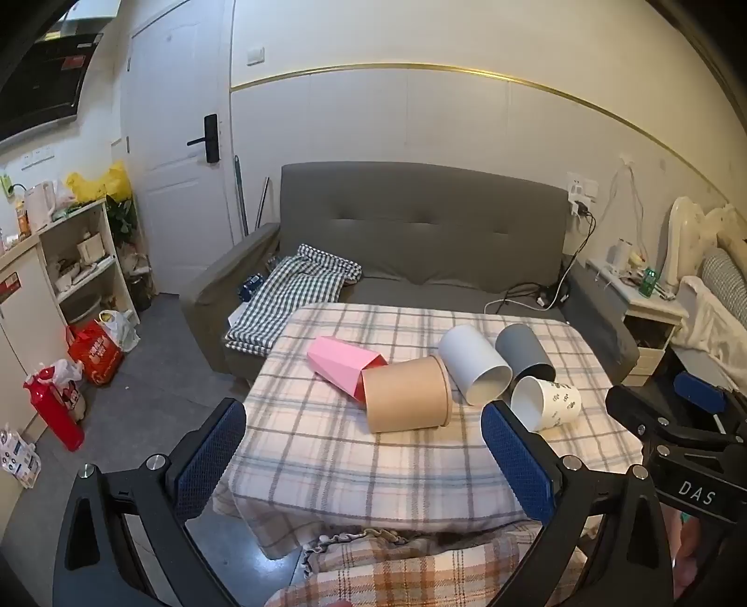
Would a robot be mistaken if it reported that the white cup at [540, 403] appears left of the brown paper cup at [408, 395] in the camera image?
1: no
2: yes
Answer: 2
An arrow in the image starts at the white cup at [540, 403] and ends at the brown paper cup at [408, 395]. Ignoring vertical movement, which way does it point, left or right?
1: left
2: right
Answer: 1
